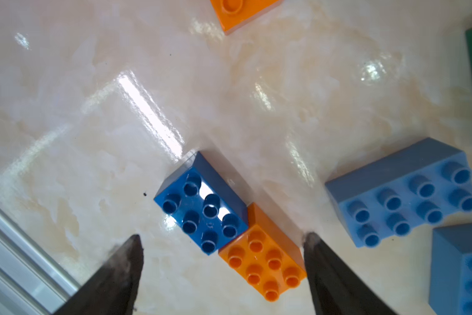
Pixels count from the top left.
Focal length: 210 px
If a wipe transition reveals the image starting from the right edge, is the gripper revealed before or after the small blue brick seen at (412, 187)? after
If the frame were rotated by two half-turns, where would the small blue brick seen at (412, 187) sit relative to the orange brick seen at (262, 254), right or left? right
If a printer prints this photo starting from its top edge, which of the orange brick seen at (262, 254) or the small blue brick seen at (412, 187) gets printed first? the small blue brick
